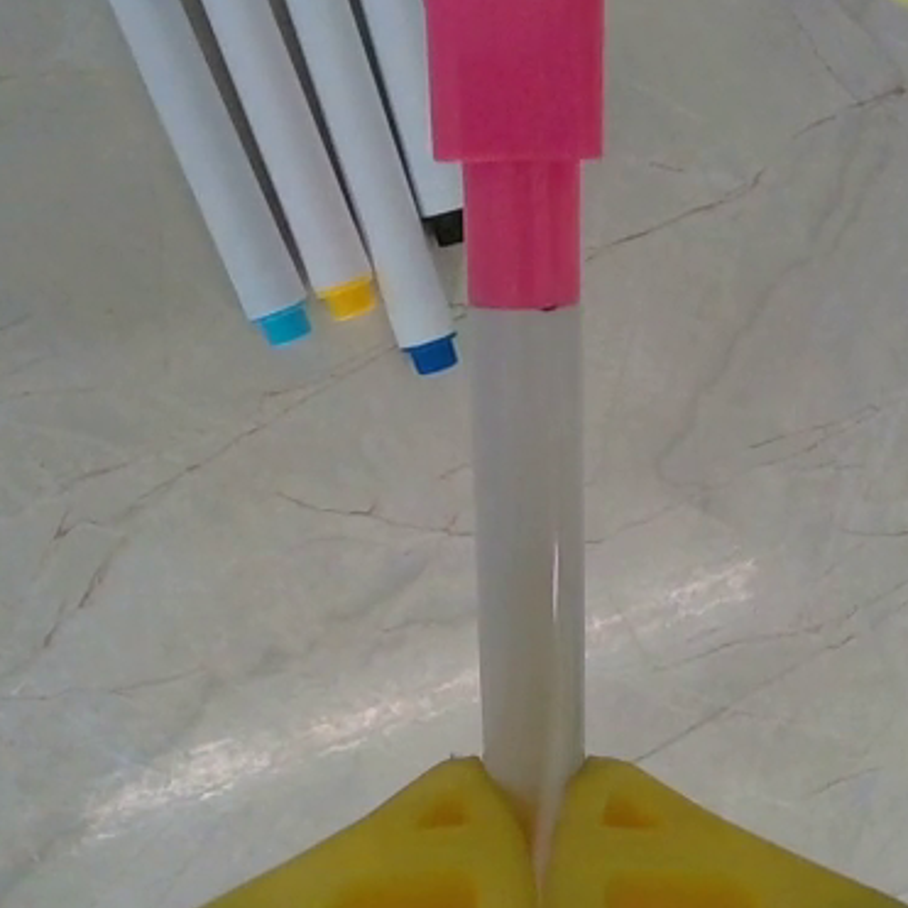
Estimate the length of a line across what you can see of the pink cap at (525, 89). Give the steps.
Real size: about 1.2 cm
Opposite edges: (431, 89), (600, 89)
Apparent size = 600 - 431 = 169 px
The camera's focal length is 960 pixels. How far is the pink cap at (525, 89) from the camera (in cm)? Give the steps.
Depth = focal length * real size / apparent size = 960 * 1.2 / 169 = 6.8 cm
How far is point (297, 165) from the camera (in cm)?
14.8
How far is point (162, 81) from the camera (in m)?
0.140
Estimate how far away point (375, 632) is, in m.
0.174
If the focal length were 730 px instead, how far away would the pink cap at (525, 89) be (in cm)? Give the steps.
Depth = focal length * real size / apparent size = 730 * 1.2 / 169 = 5.2 cm
